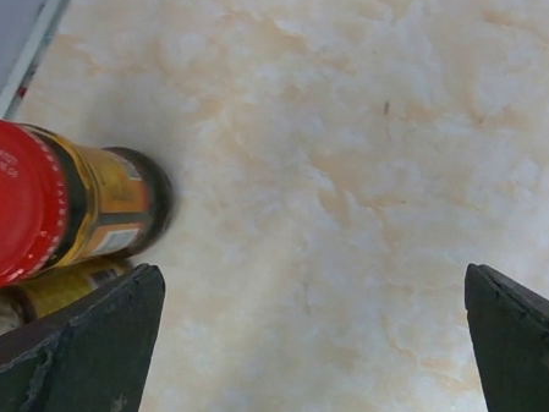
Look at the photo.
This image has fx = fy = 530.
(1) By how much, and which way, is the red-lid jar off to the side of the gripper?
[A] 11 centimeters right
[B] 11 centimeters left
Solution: [B] 11 centimeters left
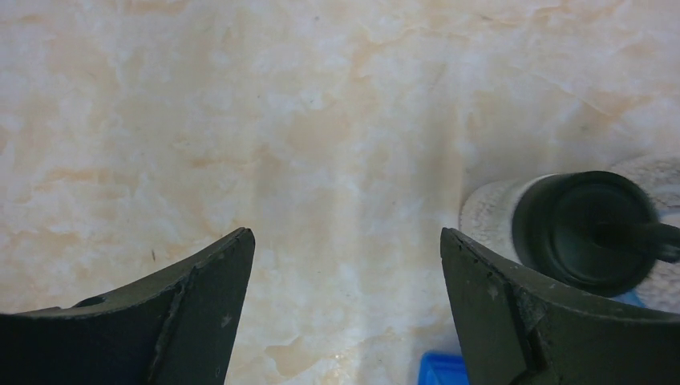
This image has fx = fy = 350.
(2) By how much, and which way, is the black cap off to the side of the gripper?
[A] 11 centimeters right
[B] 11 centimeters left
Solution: [A] 11 centimeters right
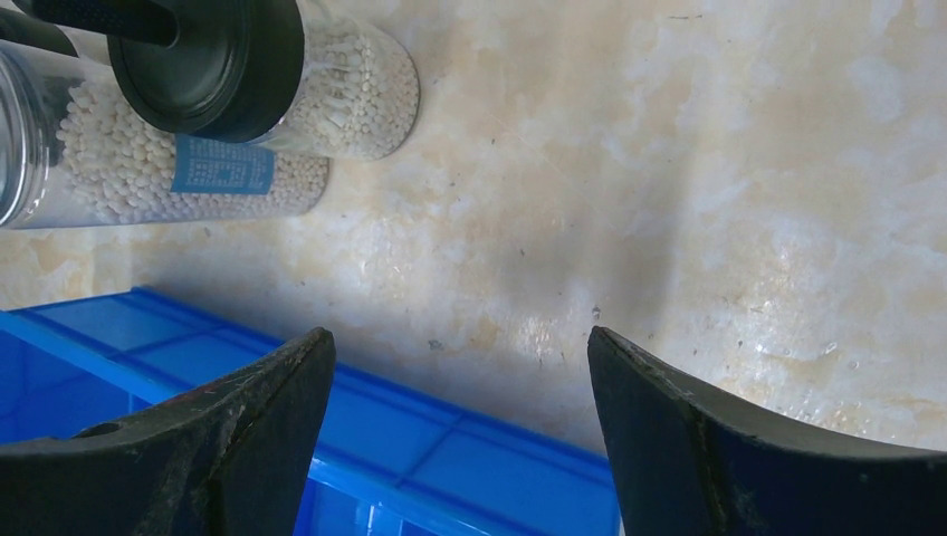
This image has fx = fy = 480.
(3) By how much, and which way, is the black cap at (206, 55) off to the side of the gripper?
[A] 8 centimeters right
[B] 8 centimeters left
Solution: [B] 8 centimeters left
